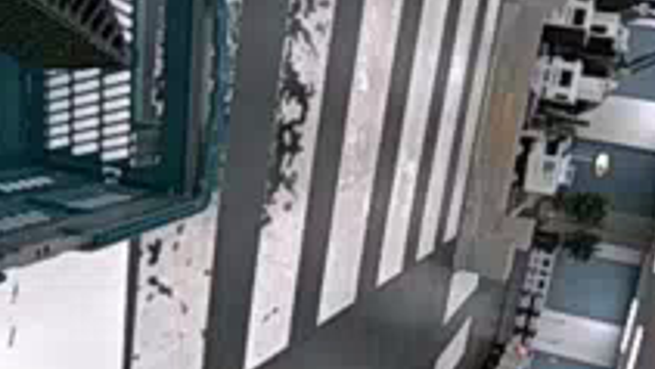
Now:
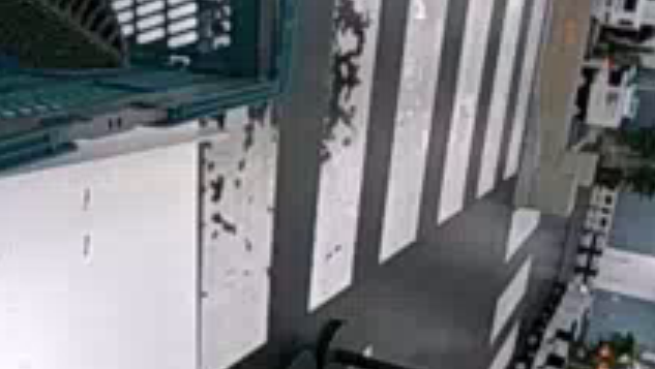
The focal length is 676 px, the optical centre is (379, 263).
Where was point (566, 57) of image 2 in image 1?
[505, 127]
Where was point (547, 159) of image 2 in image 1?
[486, 223]
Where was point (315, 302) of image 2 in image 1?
[250, 364]
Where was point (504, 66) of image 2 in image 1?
[445, 135]
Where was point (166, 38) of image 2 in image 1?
[99, 152]
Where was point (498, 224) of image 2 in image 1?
[437, 286]
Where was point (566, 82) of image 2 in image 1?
[505, 150]
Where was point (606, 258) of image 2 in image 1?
[544, 320]
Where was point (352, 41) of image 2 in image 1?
[296, 110]
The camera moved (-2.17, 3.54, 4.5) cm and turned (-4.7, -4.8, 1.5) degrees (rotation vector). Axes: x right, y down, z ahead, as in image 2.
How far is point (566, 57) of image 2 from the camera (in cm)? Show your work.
Same point in image 1: (505, 127)
Lens distortion: small
Without the rotation = (505, 127) rotated by (4.7, 4.8, -1.5) degrees = (563, 61)
Parallax in y = 61 - 57 = 4 px, too small to triangulate
Depth ≈ 662.1 cm
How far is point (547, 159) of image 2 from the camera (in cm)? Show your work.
Same point in image 1: (486, 223)
Lens distortion: small
Without the rotation = (486, 223) rotated by (4.7, 4.8, -1.5) degrees = (544, 162)
Parallax in x = 544 - 547 = -3 px, too small to triangulate
Depth ≈ 670.8 cm
